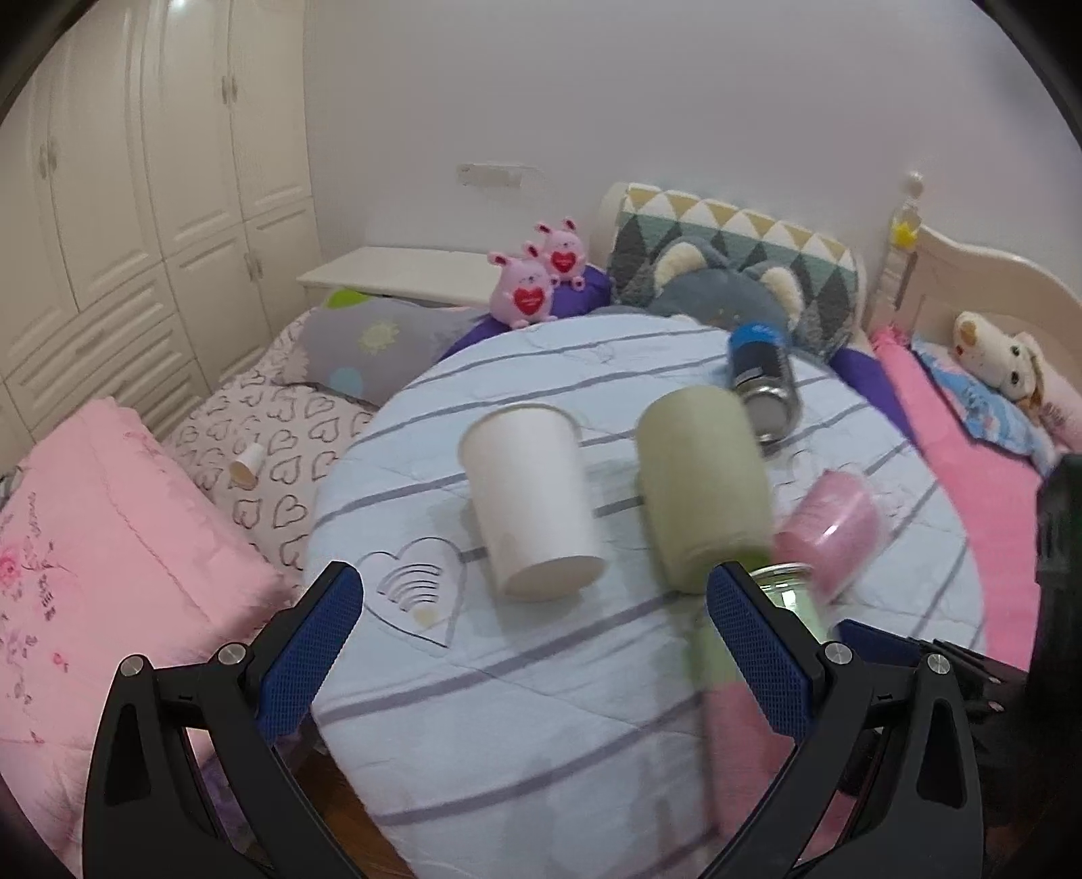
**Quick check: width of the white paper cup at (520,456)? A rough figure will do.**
Roughly 0.06 meters

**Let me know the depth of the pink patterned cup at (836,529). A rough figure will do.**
Roughly 0.18 meters

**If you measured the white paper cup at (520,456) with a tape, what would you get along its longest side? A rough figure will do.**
Roughly 0.10 meters

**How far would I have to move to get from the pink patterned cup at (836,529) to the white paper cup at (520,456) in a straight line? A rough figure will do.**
Roughly 0.18 meters

